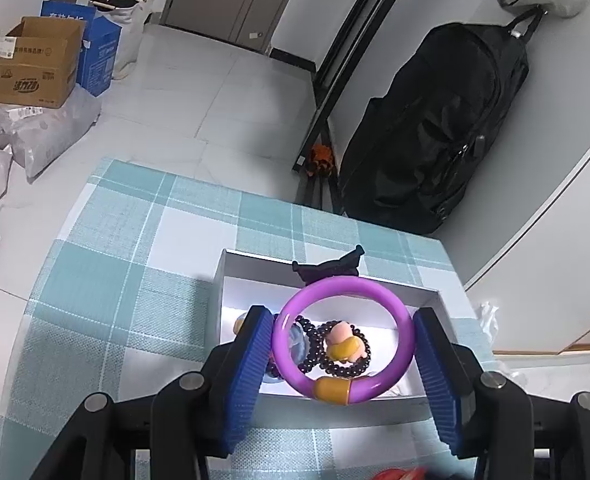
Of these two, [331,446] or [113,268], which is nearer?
[331,446]

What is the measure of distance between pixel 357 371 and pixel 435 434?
9.0cm

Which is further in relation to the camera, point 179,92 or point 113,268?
point 179,92

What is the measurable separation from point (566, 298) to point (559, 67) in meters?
0.532

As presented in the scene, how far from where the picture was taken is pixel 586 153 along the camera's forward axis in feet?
1.075

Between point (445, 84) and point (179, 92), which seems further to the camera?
point (179, 92)

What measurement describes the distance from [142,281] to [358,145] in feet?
1.754

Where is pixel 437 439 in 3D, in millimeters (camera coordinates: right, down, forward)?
(112, 168, 227)

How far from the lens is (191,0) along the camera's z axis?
1868mm

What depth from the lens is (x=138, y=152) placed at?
0.990 metres

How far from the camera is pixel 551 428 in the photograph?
0.054 meters

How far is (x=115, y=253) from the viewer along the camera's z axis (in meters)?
0.246

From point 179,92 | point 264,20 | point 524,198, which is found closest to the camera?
point 524,198

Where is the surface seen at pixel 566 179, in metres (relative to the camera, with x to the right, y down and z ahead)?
(0.382, -0.086, 0.363)

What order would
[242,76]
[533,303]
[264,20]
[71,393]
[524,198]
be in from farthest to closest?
[264,20] → [242,76] → [533,303] → [524,198] → [71,393]

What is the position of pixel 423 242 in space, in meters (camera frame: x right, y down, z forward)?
(0.172, 0.004, 0.433)

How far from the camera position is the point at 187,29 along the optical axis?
2032 mm

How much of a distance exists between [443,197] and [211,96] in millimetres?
1260

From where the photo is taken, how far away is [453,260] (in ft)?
1.852

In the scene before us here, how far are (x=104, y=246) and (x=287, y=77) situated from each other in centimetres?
207.2

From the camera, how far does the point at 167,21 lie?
1.960 m

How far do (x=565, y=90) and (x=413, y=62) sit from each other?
0.927 feet

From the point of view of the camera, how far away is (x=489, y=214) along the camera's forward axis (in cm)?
50.2
